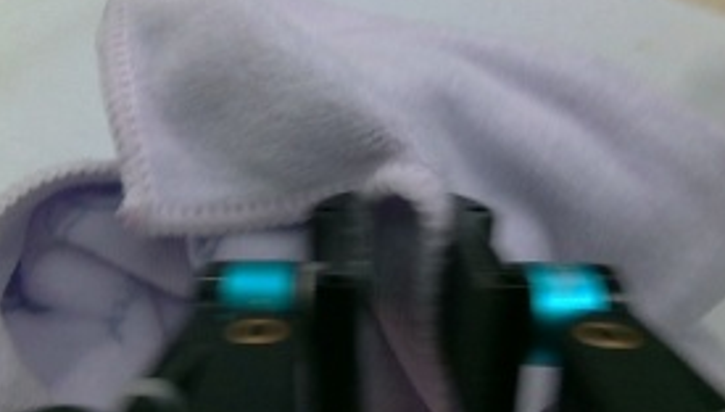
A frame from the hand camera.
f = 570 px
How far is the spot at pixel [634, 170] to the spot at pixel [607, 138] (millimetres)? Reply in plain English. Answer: The distance of the spot at pixel [634, 170] from the spot at pixel [607, 138] is about 10 mm.
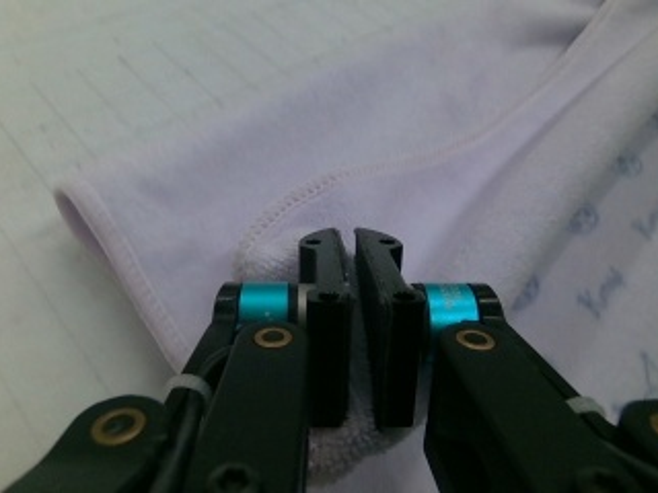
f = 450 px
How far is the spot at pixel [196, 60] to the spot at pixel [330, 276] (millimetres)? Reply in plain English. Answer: The distance of the spot at pixel [196, 60] from the spot at pixel [330, 276] is about 166 mm.
